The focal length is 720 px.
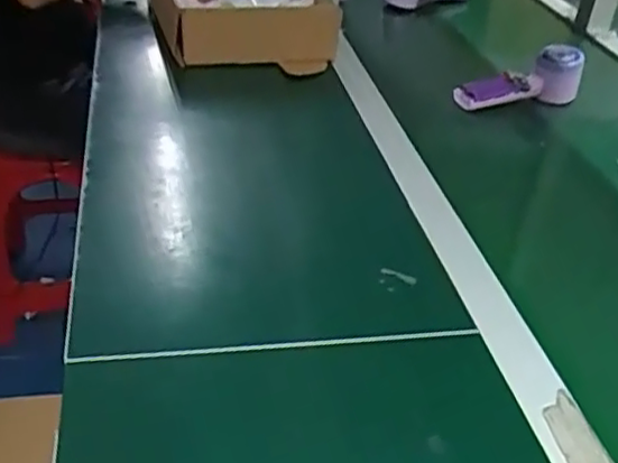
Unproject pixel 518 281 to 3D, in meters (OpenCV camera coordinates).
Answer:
(0.382, 0.092, 1.323)

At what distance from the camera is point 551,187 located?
1196mm

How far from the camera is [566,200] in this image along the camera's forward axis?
118.2cm

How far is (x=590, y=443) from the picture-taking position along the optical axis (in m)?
0.460

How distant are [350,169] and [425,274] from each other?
127 millimetres

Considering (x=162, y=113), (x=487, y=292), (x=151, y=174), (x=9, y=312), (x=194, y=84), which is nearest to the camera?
(x=151, y=174)

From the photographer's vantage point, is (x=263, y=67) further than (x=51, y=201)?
No

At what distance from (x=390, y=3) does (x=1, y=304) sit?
92.1 cm

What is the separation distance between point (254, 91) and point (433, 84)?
406 millimetres

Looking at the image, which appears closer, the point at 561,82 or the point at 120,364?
the point at 120,364

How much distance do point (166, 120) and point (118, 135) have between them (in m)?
0.072

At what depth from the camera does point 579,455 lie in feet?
1.477

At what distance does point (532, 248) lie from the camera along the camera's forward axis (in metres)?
1.273

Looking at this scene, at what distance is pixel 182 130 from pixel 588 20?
68.3 cm

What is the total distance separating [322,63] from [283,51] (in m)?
0.052

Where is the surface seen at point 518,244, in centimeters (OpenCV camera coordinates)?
(37.4, 2.4, 129.8)

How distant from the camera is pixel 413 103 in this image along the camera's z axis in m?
1.157

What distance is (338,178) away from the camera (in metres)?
0.705

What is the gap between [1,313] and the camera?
1.407m

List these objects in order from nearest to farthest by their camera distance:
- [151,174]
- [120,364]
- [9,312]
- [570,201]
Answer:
[120,364]
[151,174]
[570,201]
[9,312]

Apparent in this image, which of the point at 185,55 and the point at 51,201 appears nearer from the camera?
the point at 185,55

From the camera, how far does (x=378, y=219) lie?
71.3cm

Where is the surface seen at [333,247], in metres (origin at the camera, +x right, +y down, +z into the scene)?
(0.024, 0.016, 0.719)
